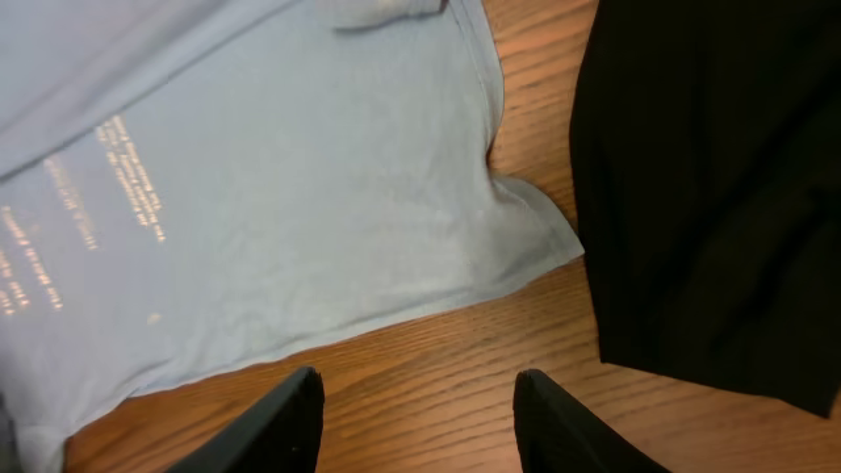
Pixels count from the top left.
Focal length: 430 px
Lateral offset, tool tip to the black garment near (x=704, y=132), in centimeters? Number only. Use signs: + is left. -14.1
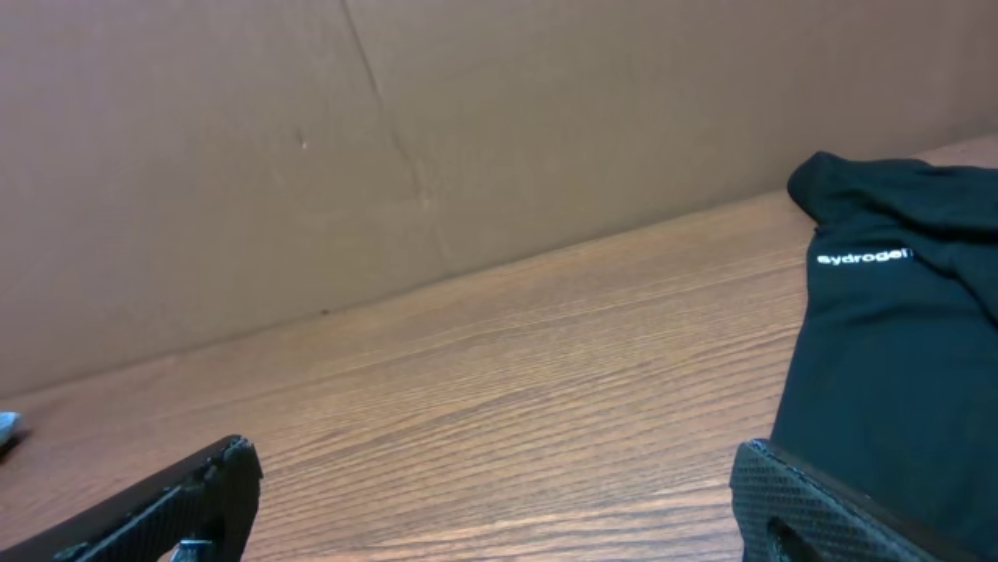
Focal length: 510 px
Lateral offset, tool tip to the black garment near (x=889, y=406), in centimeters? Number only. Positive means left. -22.3
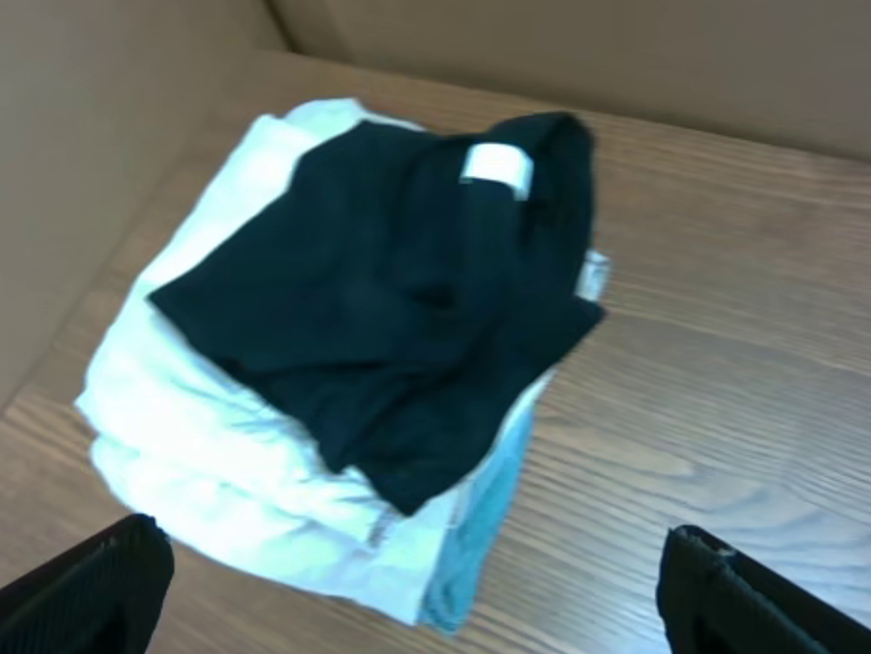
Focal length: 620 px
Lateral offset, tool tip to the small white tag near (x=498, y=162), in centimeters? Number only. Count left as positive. -4.3
